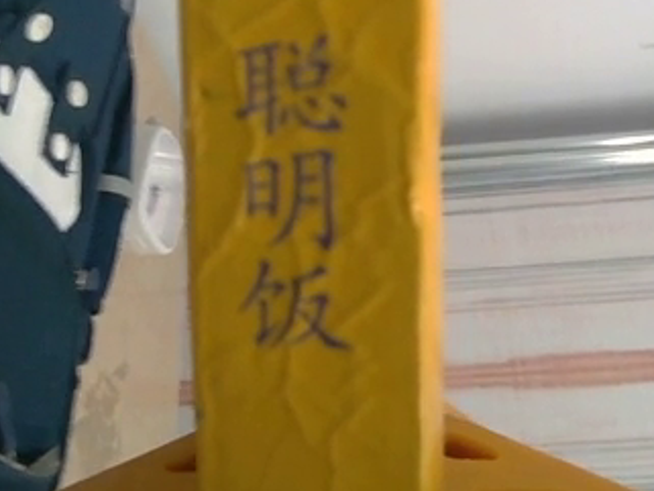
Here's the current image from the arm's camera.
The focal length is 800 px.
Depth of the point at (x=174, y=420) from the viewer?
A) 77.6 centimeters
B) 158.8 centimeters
A
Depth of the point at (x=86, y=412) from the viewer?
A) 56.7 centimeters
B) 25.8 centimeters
A
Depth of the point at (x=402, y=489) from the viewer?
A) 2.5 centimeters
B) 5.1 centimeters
B
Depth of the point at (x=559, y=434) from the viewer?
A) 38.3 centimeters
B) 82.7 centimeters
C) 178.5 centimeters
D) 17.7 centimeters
B
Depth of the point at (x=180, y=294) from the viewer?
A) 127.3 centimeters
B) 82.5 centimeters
B
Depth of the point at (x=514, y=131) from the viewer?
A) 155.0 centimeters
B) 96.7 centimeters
B
